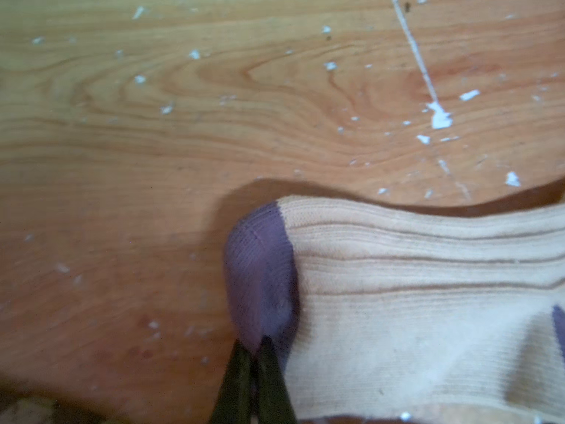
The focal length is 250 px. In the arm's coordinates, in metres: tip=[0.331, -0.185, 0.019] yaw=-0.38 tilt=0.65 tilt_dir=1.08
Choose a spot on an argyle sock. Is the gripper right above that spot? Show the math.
Argyle sock: at (434, 320)
Where the gripper would land: (251, 348)
Offset right in the image ≈ 0.071 m
Offset up in the image ≈ 0.010 m
Image right, in the arm's axes = (cos(yaw), sin(yaw)) = (cos(-0.38), sin(-0.38)) = (0.929, -0.371)
Image up, in the arm's axes = (-sin(yaw), cos(yaw)) = (0.371, 0.929)
Move = offset right * image right + offset up * image up = 0.071 * (0.929, -0.371) + 0.010 * (0.371, 0.929) = (0.070, -0.017) m
Target = tip + move = (0.331, -0.185) + (0.070, -0.017) = (0.401, -0.202) m
Distance to move = sqrt(0.070^2 + (-0.017)^2) = 0.072 m
Lined up (within 0.02 m)? 0.072 >= 0.02, so no
